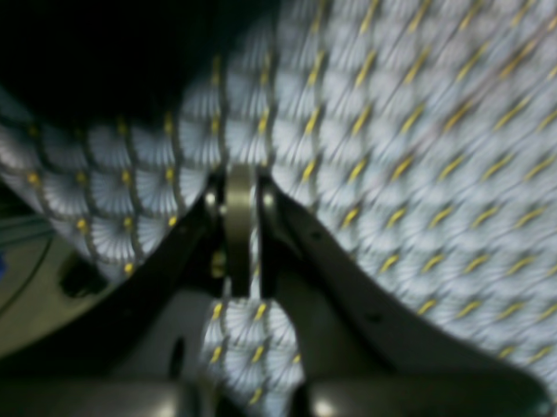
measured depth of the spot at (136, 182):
18 cm
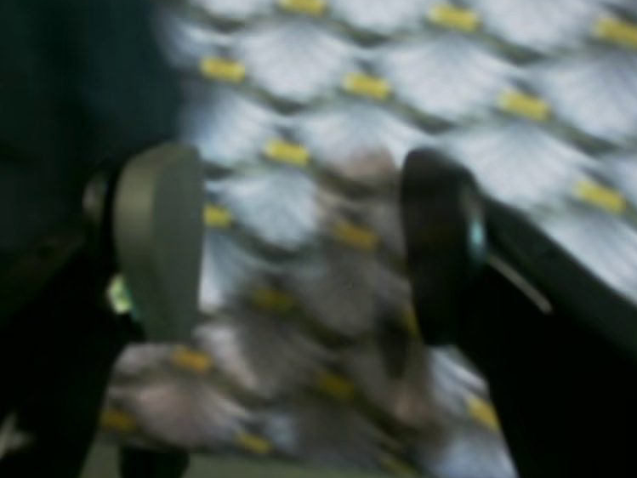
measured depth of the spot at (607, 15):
12 cm
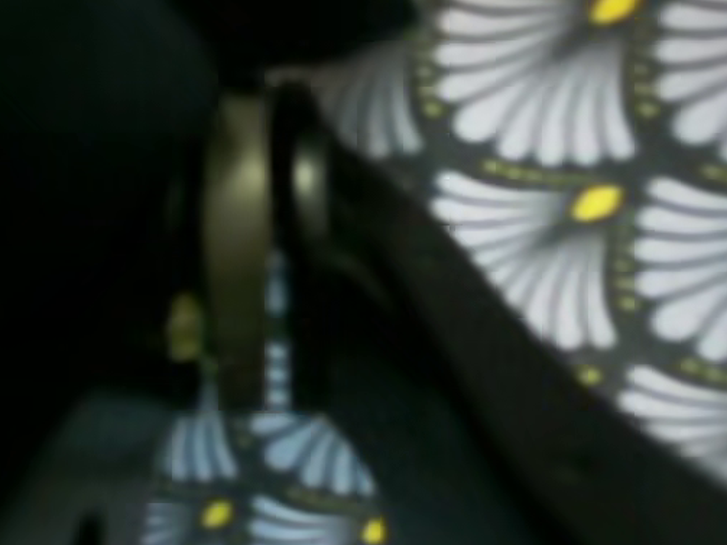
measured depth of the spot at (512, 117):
11 cm
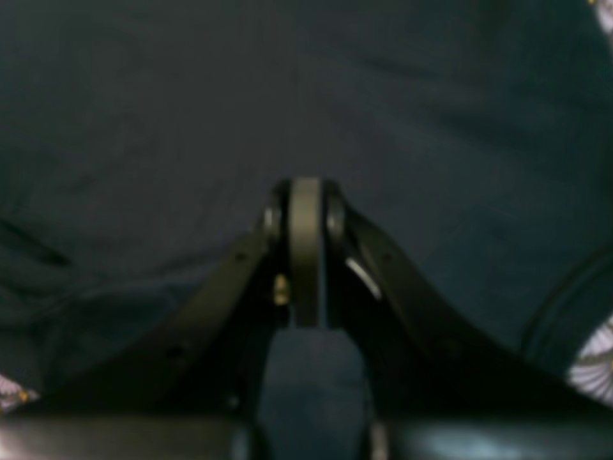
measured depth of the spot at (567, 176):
17 cm
